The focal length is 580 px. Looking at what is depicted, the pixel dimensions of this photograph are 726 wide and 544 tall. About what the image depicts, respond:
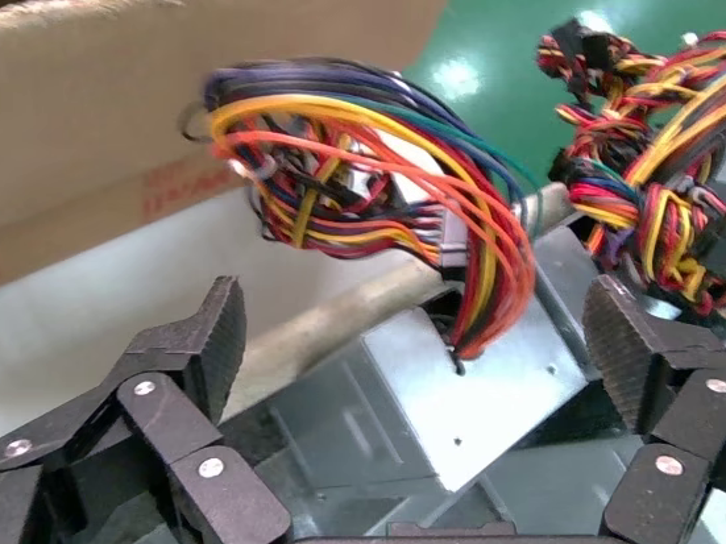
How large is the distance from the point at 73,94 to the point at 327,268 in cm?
25.9

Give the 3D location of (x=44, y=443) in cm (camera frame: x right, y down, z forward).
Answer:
(-5.1, 2.7, 9.2)

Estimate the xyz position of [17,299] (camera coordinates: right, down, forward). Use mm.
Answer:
(-232, 19, 389)

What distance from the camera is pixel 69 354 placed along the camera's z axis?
39.1 centimetres

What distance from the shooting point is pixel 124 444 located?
0.319ft

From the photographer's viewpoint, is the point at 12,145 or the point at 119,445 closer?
the point at 119,445

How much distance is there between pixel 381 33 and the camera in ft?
1.221

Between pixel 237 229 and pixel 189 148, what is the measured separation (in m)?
0.120

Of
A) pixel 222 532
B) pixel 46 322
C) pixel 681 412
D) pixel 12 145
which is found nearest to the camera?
pixel 222 532

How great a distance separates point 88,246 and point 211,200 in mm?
102

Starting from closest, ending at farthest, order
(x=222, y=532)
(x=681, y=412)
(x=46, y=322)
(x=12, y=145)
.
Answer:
(x=222, y=532), (x=681, y=412), (x=12, y=145), (x=46, y=322)

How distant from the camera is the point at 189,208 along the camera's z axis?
458mm

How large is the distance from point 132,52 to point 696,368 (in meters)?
0.257

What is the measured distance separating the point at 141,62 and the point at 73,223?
139mm

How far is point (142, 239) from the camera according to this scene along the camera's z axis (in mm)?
434

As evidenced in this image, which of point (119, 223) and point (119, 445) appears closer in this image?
point (119, 445)

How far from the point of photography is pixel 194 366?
0.118 m

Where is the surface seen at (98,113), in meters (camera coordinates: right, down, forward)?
(-0.130, -0.078, 0.282)

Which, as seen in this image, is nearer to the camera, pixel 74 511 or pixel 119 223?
pixel 74 511

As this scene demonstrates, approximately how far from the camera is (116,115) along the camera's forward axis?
0.292 meters

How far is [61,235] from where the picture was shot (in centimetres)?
36.8

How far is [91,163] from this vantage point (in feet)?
1.027

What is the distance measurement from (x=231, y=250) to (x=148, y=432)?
0.381 metres
